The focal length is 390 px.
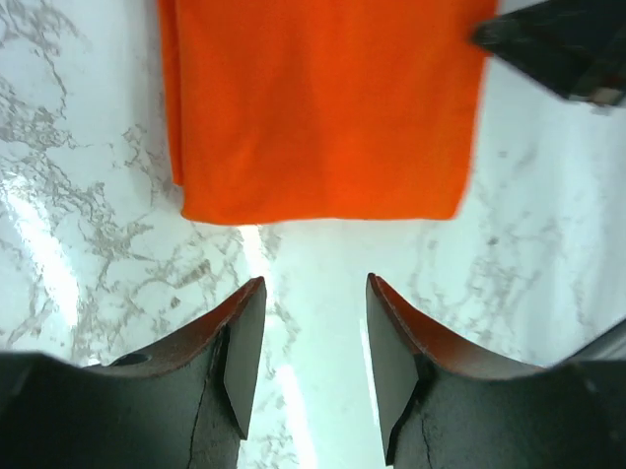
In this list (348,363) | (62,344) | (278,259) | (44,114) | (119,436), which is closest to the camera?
(119,436)

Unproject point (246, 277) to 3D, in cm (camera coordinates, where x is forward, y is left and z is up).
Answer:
(26.4, 4.5, -2.9)

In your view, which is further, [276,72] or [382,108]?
[382,108]

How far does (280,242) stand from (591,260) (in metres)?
0.424

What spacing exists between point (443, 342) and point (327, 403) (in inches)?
10.88

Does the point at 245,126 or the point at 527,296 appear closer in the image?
the point at 245,126

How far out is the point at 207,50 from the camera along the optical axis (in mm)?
189

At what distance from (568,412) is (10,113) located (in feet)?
0.776

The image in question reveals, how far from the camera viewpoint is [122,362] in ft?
0.231

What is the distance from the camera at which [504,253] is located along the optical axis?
388 millimetres

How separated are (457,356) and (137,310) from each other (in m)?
0.212

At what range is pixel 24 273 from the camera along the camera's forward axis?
20.4cm

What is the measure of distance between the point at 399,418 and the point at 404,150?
200mm

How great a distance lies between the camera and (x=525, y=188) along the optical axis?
375 mm

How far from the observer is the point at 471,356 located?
0.076 metres

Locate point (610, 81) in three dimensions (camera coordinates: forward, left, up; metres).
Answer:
(0.211, -0.166, 0.086)

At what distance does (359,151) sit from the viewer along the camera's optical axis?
23.5 cm

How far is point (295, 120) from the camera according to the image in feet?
0.706

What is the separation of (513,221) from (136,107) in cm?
34.5

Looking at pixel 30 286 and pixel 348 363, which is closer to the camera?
pixel 30 286

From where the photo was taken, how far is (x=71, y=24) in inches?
7.30

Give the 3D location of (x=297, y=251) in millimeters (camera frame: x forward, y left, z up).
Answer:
(276, 11, -12)

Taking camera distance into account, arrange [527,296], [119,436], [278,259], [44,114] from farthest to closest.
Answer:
[527,296] → [278,259] → [44,114] → [119,436]
